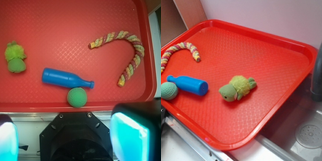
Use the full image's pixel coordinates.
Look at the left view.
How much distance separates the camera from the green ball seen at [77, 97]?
24.3cm from the camera.
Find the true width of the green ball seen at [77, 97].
It measures about 4.0cm.
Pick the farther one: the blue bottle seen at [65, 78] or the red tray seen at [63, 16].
The red tray lies farther out.
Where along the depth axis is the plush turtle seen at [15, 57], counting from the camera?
It's 25.3cm away.
